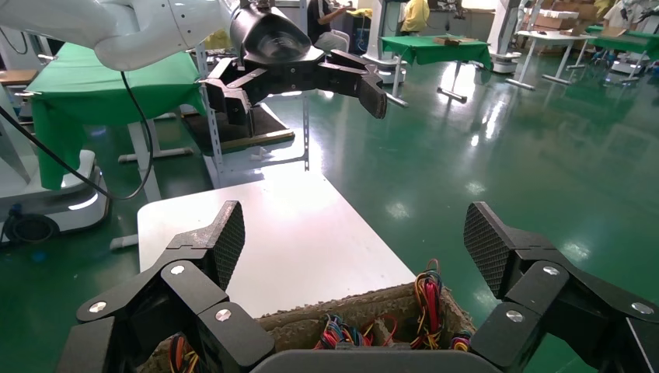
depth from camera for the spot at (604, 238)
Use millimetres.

2092 mm

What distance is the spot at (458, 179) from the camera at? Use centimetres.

262.2 cm

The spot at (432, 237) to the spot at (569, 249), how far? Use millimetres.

803 mm

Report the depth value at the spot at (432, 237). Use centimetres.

205.9 cm

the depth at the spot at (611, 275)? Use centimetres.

183.7 cm

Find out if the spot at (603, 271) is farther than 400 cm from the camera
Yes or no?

No

